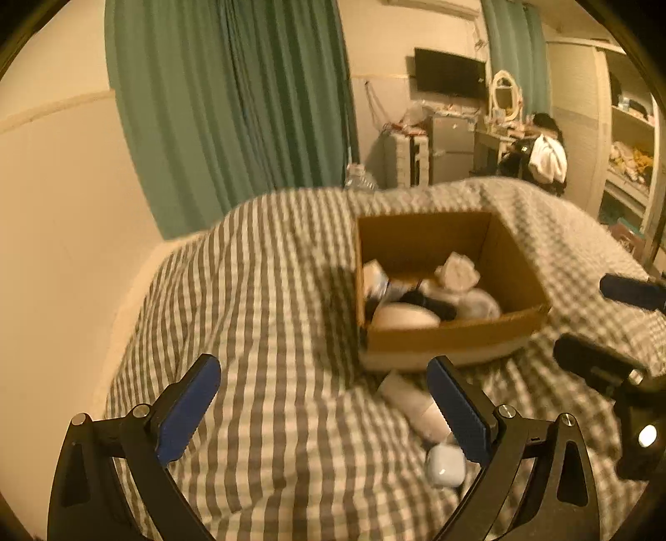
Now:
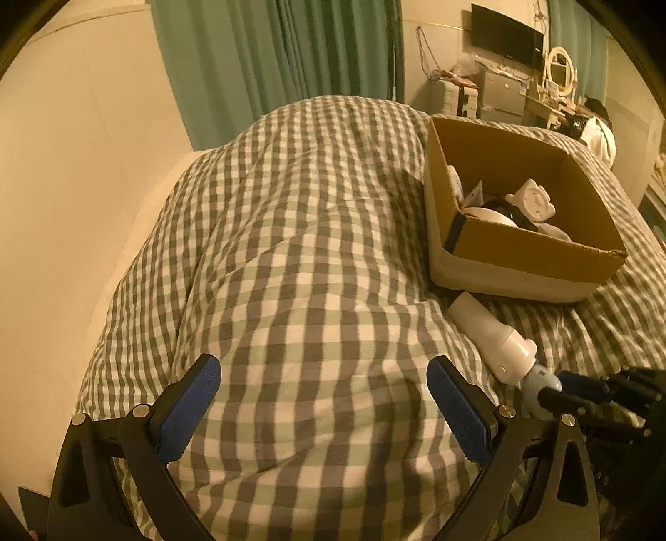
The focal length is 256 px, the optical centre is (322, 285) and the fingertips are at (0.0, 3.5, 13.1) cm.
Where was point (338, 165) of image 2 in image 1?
[278, 278]
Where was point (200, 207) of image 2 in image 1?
[173, 319]
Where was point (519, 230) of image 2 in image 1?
[418, 330]
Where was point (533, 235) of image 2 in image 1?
[433, 330]
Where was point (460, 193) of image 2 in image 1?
[380, 290]
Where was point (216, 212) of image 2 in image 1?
[186, 325]
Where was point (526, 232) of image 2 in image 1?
[426, 330]
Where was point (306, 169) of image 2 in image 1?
[251, 287]
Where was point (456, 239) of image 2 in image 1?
[366, 344]
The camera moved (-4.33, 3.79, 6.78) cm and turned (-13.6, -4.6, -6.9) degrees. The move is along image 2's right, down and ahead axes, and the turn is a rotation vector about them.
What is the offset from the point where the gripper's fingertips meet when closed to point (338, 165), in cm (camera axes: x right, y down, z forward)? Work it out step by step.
Same point in image 1: (278, 278)
Lens distortion: too large to triangulate
Depth by eye: about 26.8 cm
Right of the camera: about 1.7 cm
Down from the camera: about -13.5 cm
From the fingertips = (right, down, depth) - fingertips = (1.7, -13.5, 26.8) - (0.0, 3.5, 13.1) = (1.7, -17.0, 13.7) cm
If I closed now, would that point be between the fingertips? no
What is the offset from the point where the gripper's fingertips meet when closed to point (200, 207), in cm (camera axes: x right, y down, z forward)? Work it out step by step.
Same point in image 1: (173, 319)
Lens distortion: too large to triangulate
Depth by eye: about 26.3 cm
Right of the camera: about -14.2 cm
Down from the camera: about -9.0 cm
From the fingertips = (right, down, depth) - fingertips = (-14.2, -9.0, 26.3) - (0.0, 3.5, 13.1) = (-14.2, -12.5, 13.2) cm
If I closed now, would that point be between the fingertips? no
